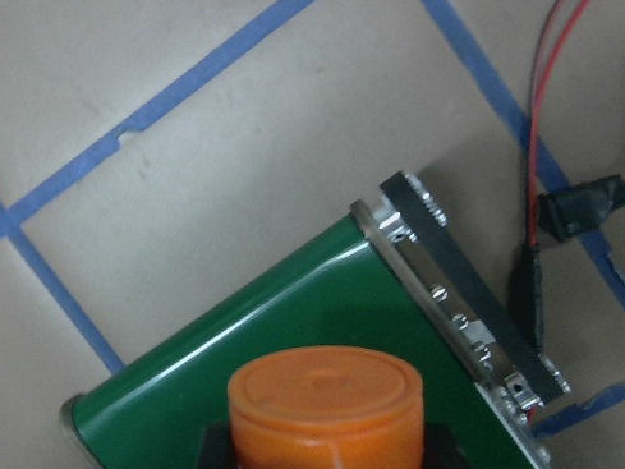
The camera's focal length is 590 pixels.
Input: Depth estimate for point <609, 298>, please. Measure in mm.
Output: About 286 mm.
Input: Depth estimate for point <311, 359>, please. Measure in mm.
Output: About 159 mm.
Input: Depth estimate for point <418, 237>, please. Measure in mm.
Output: About 217 mm.
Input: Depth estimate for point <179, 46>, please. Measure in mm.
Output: About 278 mm.
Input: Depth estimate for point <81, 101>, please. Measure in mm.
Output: About 288 mm.
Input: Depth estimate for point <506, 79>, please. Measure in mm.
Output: About 269 mm.
